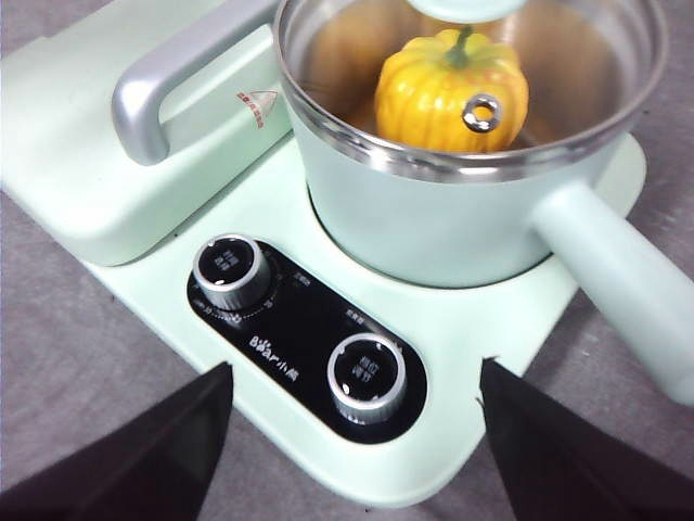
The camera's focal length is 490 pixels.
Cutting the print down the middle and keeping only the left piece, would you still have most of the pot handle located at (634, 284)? no
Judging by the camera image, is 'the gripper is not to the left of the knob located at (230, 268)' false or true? true
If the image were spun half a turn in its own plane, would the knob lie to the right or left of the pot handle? right
